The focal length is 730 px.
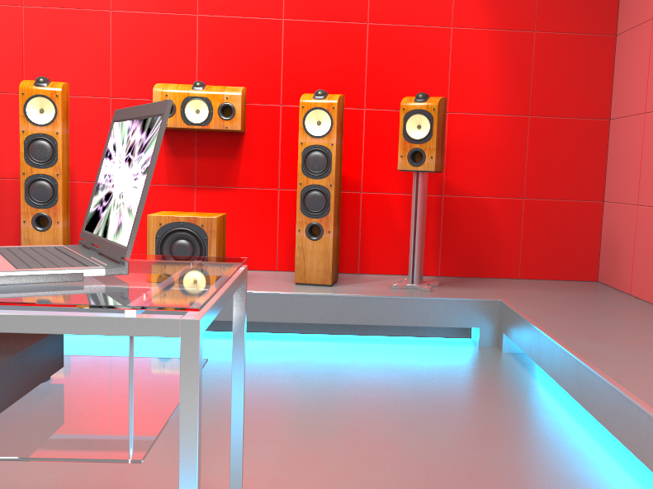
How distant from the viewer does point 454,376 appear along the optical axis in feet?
10.4

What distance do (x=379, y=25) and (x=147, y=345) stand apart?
227 cm

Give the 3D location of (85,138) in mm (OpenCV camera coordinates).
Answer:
(-1423, -629, 4422)

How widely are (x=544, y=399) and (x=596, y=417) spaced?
1.76 ft

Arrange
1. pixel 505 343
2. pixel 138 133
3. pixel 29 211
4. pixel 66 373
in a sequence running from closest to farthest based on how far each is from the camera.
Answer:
pixel 138 133 < pixel 66 373 < pixel 505 343 < pixel 29 211

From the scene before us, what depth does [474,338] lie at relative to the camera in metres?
3.84

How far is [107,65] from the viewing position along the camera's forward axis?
4378mm

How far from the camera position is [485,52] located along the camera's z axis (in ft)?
14.3

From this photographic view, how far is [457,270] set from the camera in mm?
4486

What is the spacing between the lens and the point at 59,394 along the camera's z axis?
1.25 metres

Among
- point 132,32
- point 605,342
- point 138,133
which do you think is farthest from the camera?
point 132,32

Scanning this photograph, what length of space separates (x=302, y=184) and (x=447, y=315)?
103 centimetres

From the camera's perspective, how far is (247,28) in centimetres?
435

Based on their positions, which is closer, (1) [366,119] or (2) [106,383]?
(2) [106,383]

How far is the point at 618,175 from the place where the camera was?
13.9 ft

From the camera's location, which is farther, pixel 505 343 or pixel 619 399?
pixel 505 343

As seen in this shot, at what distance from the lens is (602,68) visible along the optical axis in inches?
172

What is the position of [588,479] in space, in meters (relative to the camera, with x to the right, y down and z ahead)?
(0.77, 0.69, 2.11)

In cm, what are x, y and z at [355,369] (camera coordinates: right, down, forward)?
(13, 56, 324)

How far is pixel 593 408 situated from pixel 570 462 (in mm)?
225

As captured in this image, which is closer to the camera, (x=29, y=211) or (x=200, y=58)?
(x=29, y=211)

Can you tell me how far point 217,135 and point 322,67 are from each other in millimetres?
745

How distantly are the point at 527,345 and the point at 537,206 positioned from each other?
4.90ft
